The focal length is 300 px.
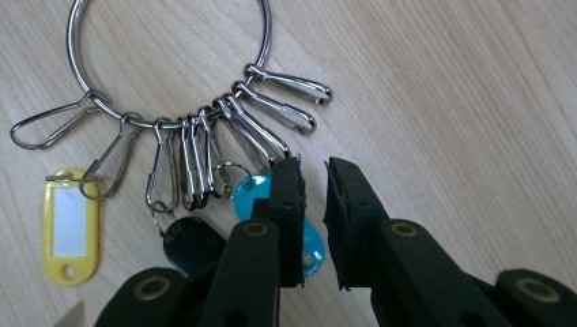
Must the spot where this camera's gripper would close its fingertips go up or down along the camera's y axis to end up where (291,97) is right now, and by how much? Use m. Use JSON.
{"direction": "up", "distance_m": 0.035}

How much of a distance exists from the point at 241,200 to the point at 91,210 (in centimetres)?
6.1

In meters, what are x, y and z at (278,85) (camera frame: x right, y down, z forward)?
(-0.004, -0.034, 0.130)

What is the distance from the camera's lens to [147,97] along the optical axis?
126mm

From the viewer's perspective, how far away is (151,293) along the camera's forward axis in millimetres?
55

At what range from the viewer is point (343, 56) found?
13.2 centimetres

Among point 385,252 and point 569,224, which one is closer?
point 385,252

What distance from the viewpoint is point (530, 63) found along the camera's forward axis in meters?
0.136

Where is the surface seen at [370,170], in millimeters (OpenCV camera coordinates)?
(36, 3, 130)

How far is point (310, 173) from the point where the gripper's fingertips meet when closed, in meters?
0.016

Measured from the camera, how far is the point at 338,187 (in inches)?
3.49

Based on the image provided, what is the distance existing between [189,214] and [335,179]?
67 millimetres

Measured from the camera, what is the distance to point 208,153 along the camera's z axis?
4.94 inches

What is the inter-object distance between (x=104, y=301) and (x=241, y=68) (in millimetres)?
113

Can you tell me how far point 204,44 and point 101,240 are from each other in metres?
0.093

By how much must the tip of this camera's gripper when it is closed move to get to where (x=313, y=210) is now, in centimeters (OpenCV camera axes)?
(0.2, 1.4, 1.6)

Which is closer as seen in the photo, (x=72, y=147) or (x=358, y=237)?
(x=358, y=237)

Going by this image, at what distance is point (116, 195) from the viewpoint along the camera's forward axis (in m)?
0.123

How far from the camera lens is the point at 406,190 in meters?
0.130

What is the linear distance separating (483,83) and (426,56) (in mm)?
29

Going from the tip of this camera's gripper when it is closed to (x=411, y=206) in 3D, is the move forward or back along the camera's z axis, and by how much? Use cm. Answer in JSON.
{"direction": "forward", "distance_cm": 1.8}

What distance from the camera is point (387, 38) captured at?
0.436 ft

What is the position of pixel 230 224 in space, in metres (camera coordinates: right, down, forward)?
(-0.024, 0.026, 0.126)

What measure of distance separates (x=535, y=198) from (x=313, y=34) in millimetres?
124

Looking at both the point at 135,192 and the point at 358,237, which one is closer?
the point at 358,237
